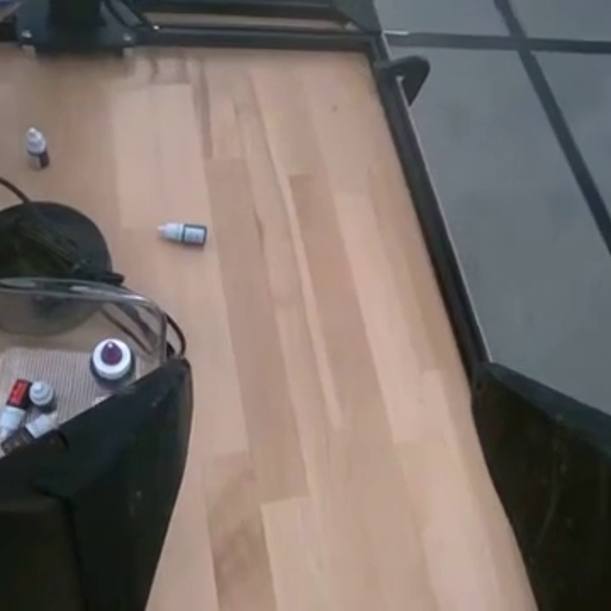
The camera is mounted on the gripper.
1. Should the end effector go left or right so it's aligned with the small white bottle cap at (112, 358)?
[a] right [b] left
[b]
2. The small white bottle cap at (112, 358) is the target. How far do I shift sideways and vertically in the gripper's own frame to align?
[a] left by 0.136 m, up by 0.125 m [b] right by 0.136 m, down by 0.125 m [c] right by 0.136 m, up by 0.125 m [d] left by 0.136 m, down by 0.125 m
[d]
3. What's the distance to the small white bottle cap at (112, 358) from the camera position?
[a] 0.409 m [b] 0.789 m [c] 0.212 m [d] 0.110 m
[a]
